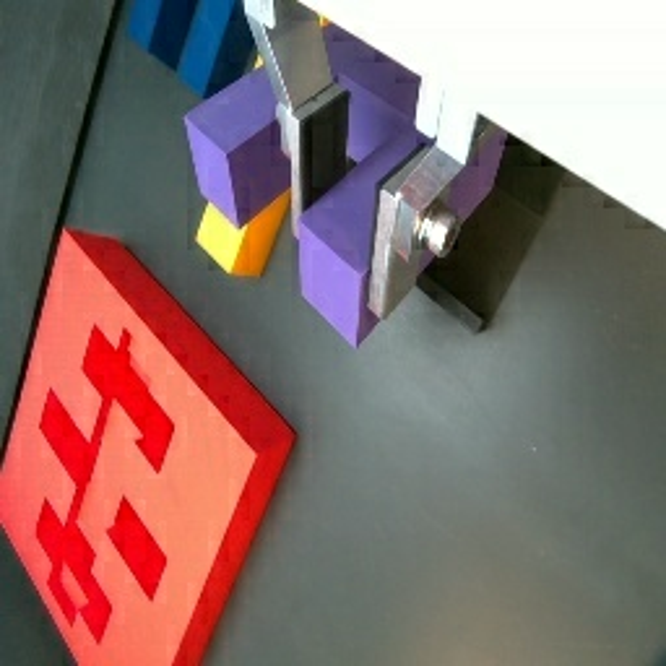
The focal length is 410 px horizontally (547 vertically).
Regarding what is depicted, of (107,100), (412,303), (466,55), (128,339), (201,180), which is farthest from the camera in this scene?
(107,100)

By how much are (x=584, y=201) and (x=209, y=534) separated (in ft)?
0.90

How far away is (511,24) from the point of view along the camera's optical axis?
0.203 feet

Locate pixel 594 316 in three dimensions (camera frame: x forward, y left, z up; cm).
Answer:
(22.1, -14.7, 0.8)

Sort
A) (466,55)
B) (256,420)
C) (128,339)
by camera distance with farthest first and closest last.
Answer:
(128,339), (256,420), (466,55)

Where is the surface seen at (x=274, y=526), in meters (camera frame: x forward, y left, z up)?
(0.315, 0.039, -0.111)

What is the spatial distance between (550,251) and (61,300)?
36.8cm

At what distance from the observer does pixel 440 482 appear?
0.850 feet

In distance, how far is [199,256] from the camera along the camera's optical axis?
0.34m

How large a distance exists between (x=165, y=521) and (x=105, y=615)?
0.403ft

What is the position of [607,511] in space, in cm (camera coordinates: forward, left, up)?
(22.0, -15.4, -7.2)

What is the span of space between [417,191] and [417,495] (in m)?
0.19

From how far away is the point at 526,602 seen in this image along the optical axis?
0.781 feet

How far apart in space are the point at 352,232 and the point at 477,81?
0.271 feet

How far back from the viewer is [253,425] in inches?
10.98

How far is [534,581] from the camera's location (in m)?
0.24

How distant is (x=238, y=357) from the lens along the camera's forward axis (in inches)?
12.87

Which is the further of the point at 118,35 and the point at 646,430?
the point at 118,35

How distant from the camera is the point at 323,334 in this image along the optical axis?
0.29m

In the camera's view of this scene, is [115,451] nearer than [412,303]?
No

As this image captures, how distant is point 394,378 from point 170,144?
0.25m

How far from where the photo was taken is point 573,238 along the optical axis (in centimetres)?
22.5

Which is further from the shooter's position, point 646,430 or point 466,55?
point 646,430
